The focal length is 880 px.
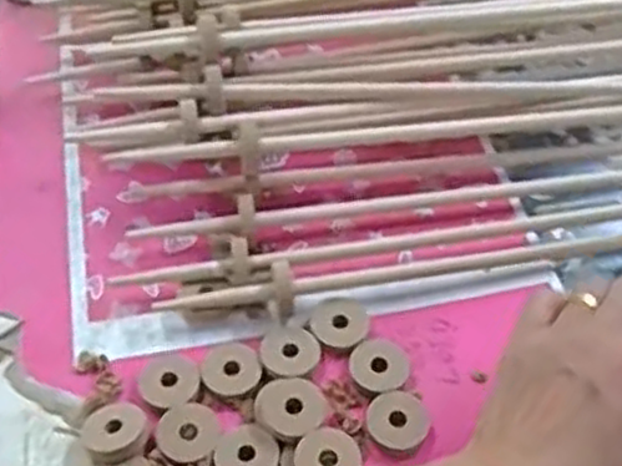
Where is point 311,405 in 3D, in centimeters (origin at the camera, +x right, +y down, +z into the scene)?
(0.0, 9.5, 48.2)

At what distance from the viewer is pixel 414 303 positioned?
545 mm

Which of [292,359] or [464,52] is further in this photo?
[464,52]

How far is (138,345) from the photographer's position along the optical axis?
0.53 m

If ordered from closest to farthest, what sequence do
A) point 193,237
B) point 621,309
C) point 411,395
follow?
point 621,309, point 411,395, point 193,237

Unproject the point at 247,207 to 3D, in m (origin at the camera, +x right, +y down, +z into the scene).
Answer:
(-0.040, -0.016, 0.556)

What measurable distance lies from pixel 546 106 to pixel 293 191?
20.6cm

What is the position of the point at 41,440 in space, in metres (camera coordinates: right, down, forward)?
(-0.150, 0.116, 0.485)

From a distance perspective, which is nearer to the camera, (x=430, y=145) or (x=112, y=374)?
(x=112, y=374)

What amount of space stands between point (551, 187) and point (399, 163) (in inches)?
4.13

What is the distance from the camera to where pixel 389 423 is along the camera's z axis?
490 mm

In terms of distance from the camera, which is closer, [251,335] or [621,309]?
[621,309]

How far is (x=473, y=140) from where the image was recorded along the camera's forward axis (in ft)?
2.04

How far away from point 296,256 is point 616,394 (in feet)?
0.70

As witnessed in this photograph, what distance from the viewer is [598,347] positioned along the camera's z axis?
415 millimetres

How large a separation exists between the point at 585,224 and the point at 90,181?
1.097 feet

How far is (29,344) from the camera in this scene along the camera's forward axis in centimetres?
52.4

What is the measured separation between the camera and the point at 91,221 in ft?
1.91

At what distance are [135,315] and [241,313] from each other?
65 mm

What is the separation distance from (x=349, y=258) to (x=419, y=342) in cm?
7.0

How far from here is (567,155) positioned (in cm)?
62.1

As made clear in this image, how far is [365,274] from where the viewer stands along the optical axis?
0.55m

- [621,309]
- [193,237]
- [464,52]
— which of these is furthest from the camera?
[464,52]
